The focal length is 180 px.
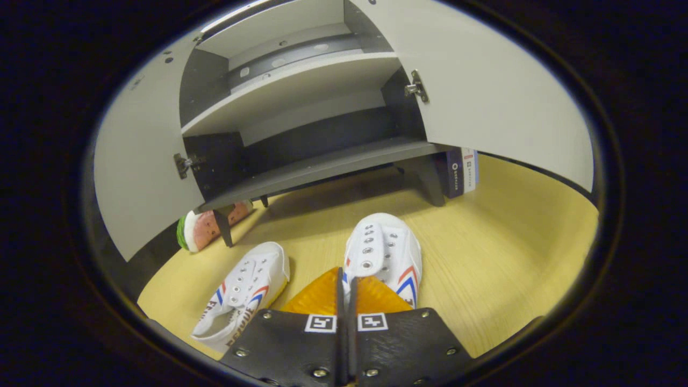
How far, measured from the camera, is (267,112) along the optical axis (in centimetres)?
36.5

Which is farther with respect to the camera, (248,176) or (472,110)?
(248,176)

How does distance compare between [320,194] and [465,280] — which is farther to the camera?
[320,194]

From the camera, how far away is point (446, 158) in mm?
269

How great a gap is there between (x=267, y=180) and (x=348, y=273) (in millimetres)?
232

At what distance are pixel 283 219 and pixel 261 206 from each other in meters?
0.208

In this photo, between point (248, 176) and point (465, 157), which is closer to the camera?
point (465, 157)

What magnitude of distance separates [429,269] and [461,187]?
0.730ft

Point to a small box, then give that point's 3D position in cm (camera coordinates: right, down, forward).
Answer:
(461, 172), at (22.8, -5.5, 28.0)

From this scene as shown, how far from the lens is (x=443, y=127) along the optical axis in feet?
0.607

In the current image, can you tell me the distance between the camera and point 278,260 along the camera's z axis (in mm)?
191

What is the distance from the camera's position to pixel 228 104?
20.6 cm

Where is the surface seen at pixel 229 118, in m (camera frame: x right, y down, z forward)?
(-0.258, -0.201, 0.285)

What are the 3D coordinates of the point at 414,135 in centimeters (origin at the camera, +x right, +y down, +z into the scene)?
(14.8, -14.8, 32.3)

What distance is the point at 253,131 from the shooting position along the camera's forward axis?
0.474 m

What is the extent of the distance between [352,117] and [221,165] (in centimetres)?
40.8

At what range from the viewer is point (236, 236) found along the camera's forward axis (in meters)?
0.369

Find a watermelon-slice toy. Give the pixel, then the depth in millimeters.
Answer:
[207,226], 349 millimeters

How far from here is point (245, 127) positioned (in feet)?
1.428
